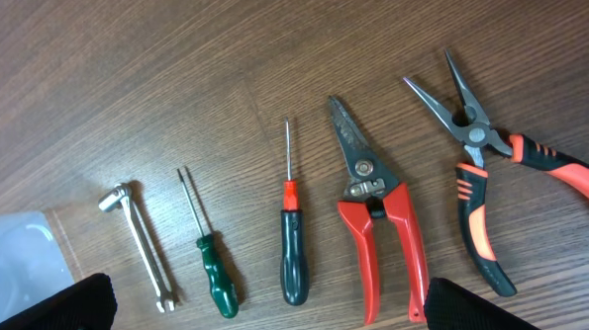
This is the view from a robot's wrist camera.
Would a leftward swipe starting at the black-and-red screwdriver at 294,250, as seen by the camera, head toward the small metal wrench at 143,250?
Yes.
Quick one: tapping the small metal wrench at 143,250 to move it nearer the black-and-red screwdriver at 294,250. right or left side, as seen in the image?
Left.
